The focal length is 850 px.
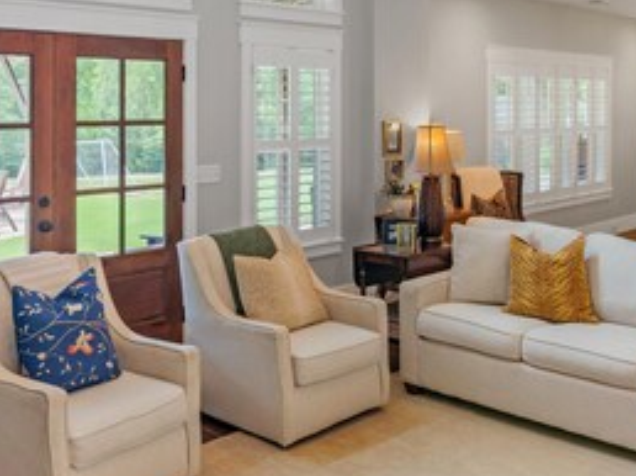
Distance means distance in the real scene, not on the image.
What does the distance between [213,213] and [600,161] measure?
5992 mm

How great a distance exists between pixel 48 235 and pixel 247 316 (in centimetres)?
124

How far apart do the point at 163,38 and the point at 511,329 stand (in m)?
2.58

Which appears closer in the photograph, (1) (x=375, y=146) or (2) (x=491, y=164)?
(1) (x=375, y=146)

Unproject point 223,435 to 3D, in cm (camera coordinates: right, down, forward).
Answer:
(-47, 92, 422)

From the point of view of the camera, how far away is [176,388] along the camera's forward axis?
11.6 feet

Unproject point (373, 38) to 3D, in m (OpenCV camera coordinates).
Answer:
(0.42, -1.54, 6.46)

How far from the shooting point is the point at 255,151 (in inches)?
226

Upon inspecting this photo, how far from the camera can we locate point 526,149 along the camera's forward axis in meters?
8.75

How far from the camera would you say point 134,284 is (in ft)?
16.9

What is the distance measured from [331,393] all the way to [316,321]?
0.44 meters

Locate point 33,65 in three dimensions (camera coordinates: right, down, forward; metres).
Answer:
(-1.54, -0.93, 4.38)

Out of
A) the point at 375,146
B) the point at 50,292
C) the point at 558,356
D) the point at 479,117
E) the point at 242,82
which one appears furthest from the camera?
the point at 479,117

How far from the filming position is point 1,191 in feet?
14.3

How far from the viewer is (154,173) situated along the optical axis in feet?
16.9

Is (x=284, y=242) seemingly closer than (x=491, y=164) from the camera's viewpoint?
Yes

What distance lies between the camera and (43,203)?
15.0 ft

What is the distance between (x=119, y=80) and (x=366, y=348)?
2.08 metres

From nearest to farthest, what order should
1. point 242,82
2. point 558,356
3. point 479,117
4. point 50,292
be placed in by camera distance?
point 50,292, point 558,356, point 242,82, point 479,117

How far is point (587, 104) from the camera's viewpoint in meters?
9.72

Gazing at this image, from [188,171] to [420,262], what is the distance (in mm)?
1607

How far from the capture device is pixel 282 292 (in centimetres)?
436

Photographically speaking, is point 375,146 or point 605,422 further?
point 375,146
